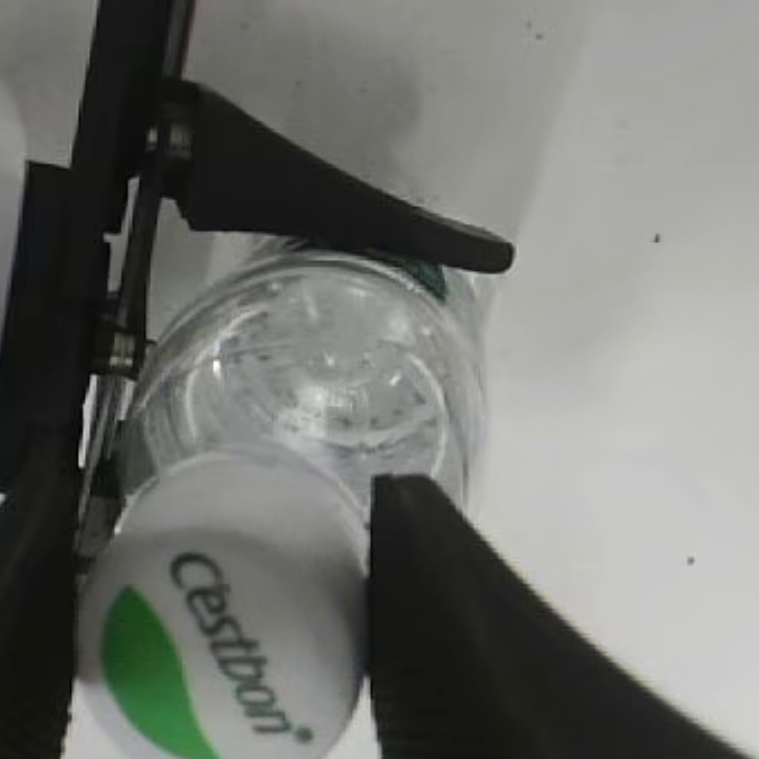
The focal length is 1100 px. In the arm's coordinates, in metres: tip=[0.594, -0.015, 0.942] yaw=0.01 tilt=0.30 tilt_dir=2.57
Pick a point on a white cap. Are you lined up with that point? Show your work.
White cap: pixel (223, 598)
Going straight down, the gripper lands at: (226, 556)
Gap right in the picture: about 0.003 m
Gap up in the picture: about 0.002 m
Picture right, in the arm's axes = (cos(yaw), sin(yaw)) = (cos(0.01), sin(0.01)) = (1.000, 0.010)
Picture up, in the arm's axes = (-sin(yaw), cos(yaw)) = (-0.010, 1.000)
Move = gap right * picture right + gap up * picture up = 0.003 * (1.000, 0.010) + 0.002 * (-0.010, 1.000) = (0.003, 0.002) m
New position = tip + move = (0.594, -0.015) + (0.003, 0.002) = (0.597, -0.013) m
Length of the move = sqrt(0.003^2 + 0.002^2) = 0.004 m
Lined up (within 0.02 m)? 0.004 < 0.02, so yes
